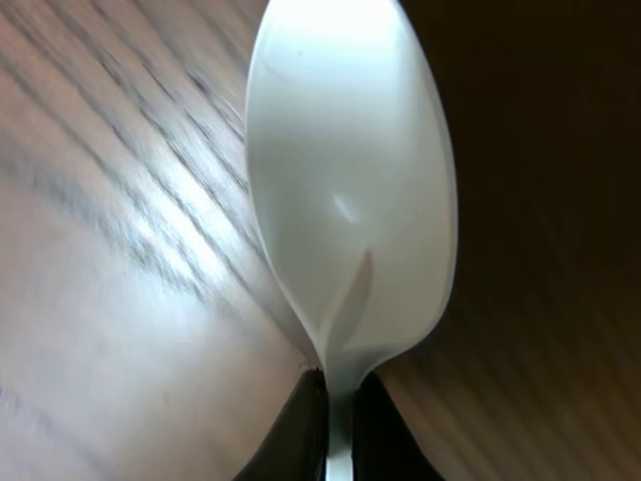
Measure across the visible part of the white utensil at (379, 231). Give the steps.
Physical size ≈ 4.0 cm
Edges: (263, 245), (456, 223)
Apparent size = sqrt((456 - 263)^2 + (245 - 223)^2) = 194 px
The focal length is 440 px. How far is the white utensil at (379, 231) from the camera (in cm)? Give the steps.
Distance from the camera = focal length * physical size / apparent size = 440 * 4.0 / 194 = 9.1 cm
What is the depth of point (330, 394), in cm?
9.4
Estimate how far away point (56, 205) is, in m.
0.09
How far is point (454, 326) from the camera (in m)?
0.10
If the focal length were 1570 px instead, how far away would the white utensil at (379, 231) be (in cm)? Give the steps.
Distance from the camera = focal length * physical size / apparent size = 1570 * 4.0 / 194 = 32.4 cm
